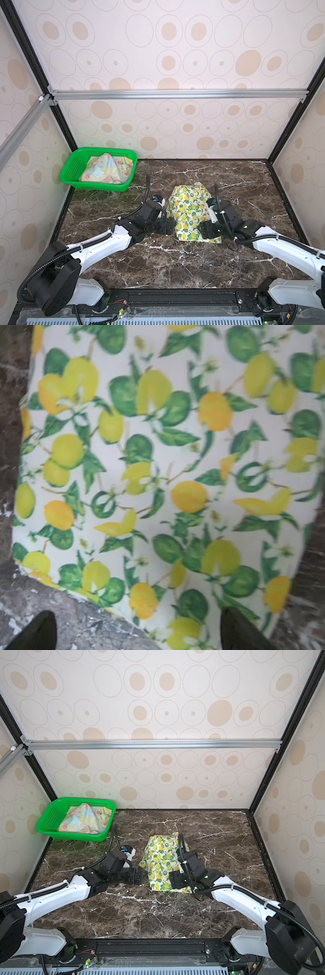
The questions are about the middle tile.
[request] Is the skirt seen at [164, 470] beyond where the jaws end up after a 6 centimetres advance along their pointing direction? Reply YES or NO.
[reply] YES
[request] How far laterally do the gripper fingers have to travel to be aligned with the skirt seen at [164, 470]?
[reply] 1.9 centimetres right
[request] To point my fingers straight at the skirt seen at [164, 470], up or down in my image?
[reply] Up
